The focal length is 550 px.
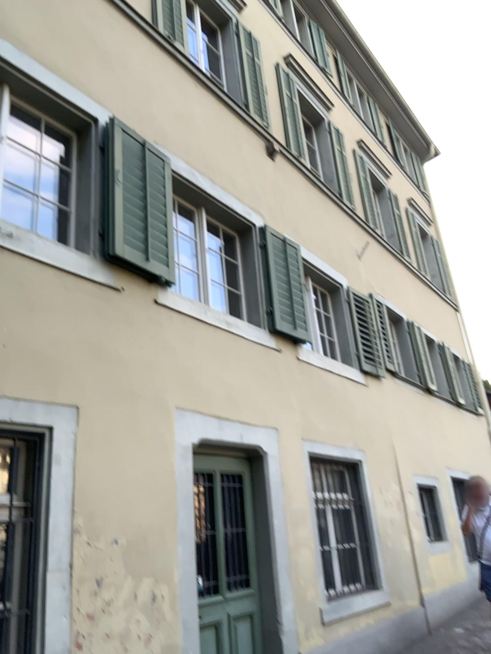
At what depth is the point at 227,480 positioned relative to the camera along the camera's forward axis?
4676mm

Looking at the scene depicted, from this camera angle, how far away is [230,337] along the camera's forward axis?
16.3ft

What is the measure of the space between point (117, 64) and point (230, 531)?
13.2 feet

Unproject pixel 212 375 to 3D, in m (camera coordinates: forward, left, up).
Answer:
(4.61, 0.29, -0.42)

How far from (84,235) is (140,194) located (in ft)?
2.06

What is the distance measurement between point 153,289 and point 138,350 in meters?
0.55

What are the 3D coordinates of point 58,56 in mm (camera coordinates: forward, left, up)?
(4285, 1460, 2095)

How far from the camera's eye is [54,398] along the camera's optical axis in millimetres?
3283

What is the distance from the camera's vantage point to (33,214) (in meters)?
3.82

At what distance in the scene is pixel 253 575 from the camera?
4.59 m

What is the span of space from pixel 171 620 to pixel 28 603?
974 millimetres

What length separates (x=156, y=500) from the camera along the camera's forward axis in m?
3.69

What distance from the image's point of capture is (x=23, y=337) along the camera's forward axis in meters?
3.22

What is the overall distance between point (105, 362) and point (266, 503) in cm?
206

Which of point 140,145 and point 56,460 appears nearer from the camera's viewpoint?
point 56,460

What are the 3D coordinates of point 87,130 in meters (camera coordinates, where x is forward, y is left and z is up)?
(4.48, 1.30, 1.59)

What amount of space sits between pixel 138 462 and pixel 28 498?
2.43ft

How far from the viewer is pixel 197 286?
4.82 meters

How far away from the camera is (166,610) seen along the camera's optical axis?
3504 mm
